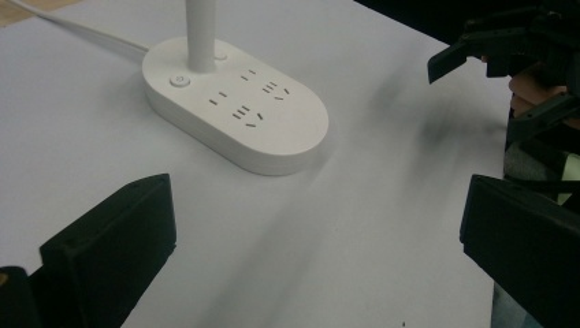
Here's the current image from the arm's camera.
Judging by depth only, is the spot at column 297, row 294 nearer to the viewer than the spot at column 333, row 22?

Yep.

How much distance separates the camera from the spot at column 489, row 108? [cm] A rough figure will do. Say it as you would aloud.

Thirty-nine centimetres.

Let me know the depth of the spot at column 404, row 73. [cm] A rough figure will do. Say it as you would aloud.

Thirty-nine centimetres.

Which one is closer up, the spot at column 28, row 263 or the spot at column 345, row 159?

The spot at column 28, row 263.

